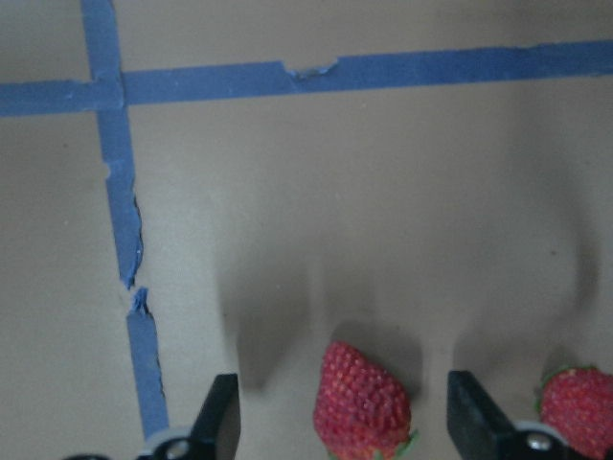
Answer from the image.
<question>So how far away from us is the spot at pixel 63,404 in this picture (inches)?</question>
<answer>6.2 inches</answer>
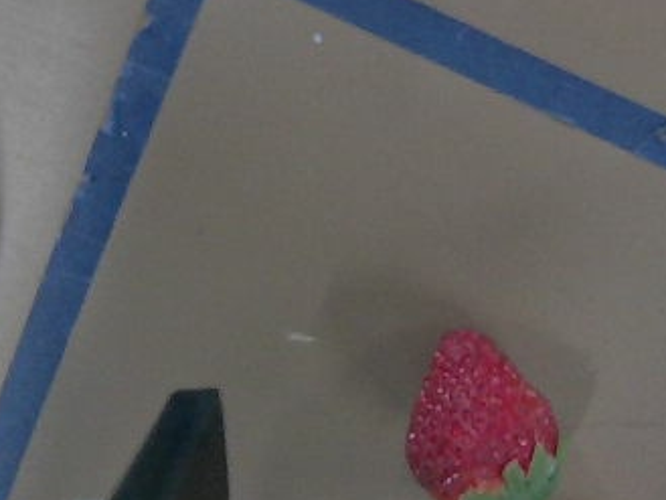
<question>So how far away from us is the spot at pixel 588,108 in this picture (inches)?</question>
<answer>7.3 inches</answer>
